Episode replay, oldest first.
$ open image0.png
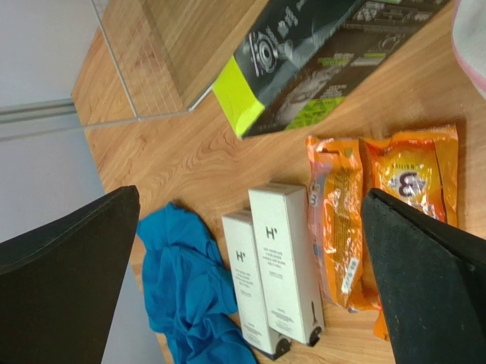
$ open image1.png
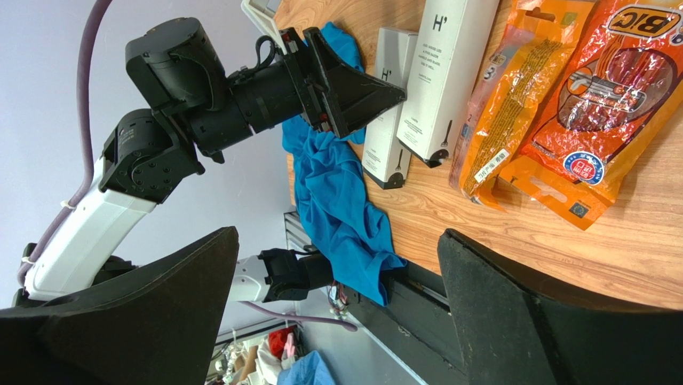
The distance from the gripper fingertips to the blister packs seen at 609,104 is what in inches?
7.2 inches
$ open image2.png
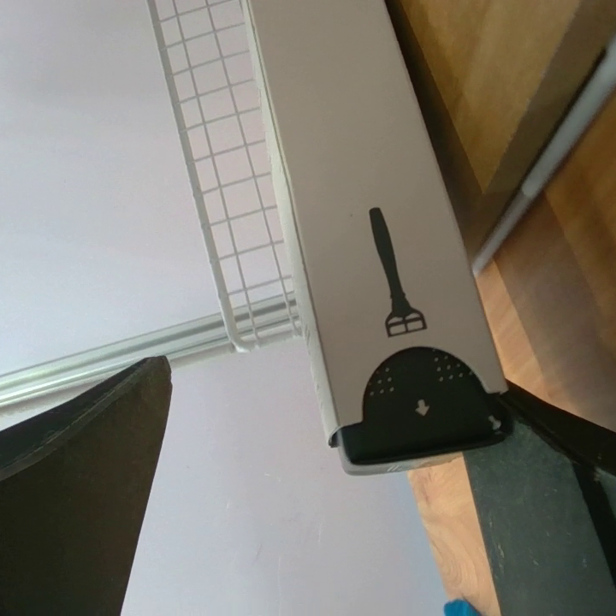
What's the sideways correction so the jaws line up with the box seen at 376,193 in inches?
right: 0.6 inches
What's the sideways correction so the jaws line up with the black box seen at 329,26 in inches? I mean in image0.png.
right: 1.8 inches
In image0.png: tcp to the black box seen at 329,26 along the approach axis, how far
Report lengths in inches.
4.4 inches
